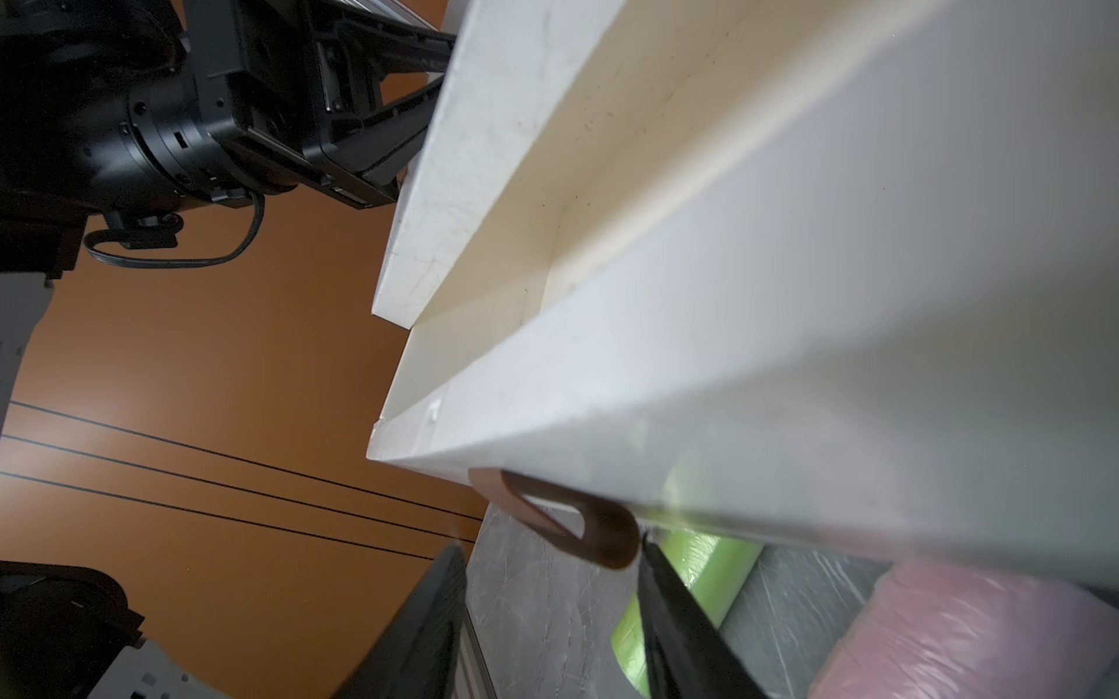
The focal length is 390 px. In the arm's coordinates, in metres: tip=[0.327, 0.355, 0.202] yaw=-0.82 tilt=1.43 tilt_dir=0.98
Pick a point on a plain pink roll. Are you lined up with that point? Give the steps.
Plain pink roll: pixel (957, 632)
Where the gripper would land if lowered vertically: (879, 652)
Gap right in the picture ≈ 0.025 m
Gap up in the picture ≈ 0.001 m
Picture right, in the arm's axes = (cos(yaw), sin(yaw)) = (cos(-0.82), sin(-0.82)) = (0.682, -0.731)
Picture up, in the arm's axes = (-sin(yaw), cos(yaw)) = (0.731, 0.682)
Move = gap right * picture right + gap up * picture up = 0.025 * (0.682, -0.731) + 0.001 * (0.731, 0.682) = (0.018, -0.018) m
New position = tip + move = (0.327, 0.355) + (0.018, -0.018) = (0.345, 0.337) m
Length of the move = sqrt(0.018^2 + (-0.018)^2) = 0.025 m
Lined up (within 0.02 m)? 0.025 >= 0.02, so no
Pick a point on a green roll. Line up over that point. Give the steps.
Green roll: pixel (713, 561)
Where the gripper would land if lowered vertically: (879, 652)
Gap right in the picture ≈ -0.065 m
Gap up in the picture ≈ 0.051 m
Picture right, in the arm's axes = (cos(yaw), sin(yaw)) = (cos(-0.82), sin(-0.82)) = (0.682, -0.731)
Picture up, in the arm's axes = (-sin(yaw), cos(yaw)) = (0.731, 0.682)
Move = gap right * picture right + gap up * picture up = -0.065 * (0.682, -0.731) + 0.051 * (0.731, 0.682) = (-0.007, 0.082) m
New position = tip + move = (0.327, 0.355) + (-0.007, 0.082) = (0.320, 0.437) m
Length of the move = sqrt((-0.007)^2 + 0.082^2) = 0.082 m
Lined up before the move (within 0.02 m)? 0.082 >= 0.02, so no
